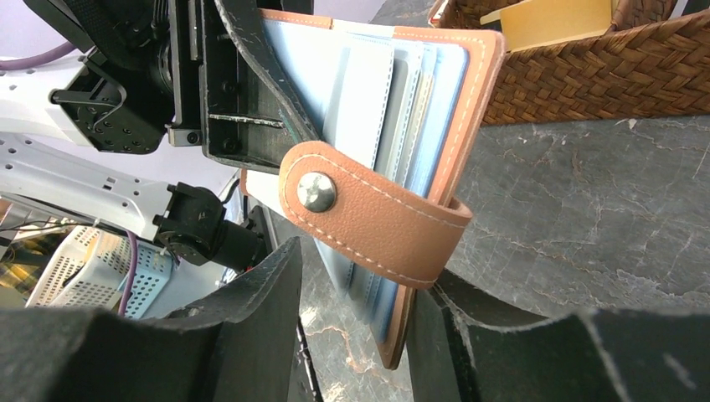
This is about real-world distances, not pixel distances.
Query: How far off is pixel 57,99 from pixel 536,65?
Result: 346 mm
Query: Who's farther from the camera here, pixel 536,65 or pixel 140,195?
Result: Pixel 140,195 is farther.
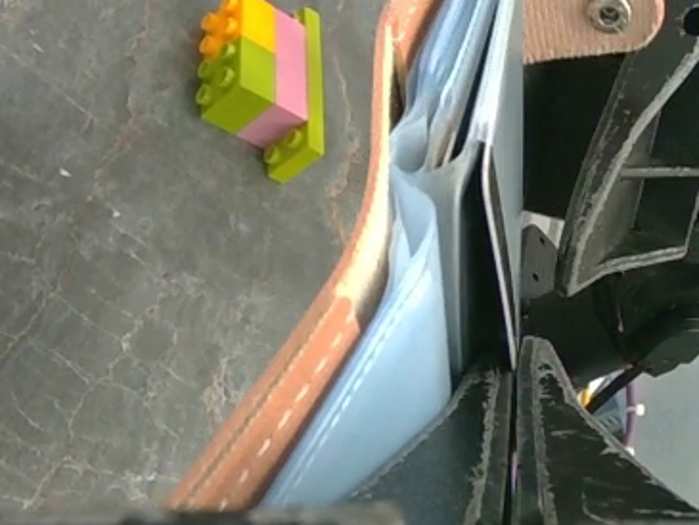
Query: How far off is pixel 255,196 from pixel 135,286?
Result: 87 mm
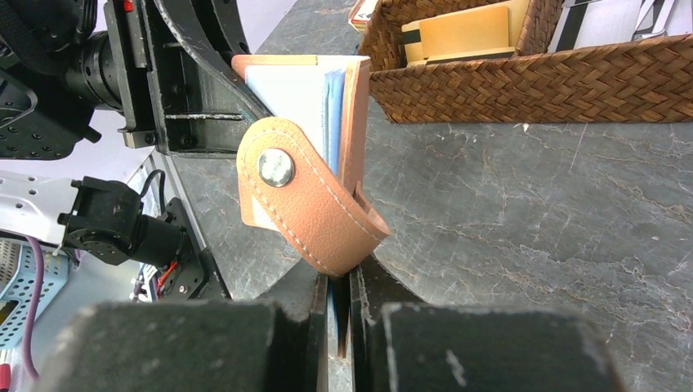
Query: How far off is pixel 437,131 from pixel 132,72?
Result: 257 mm
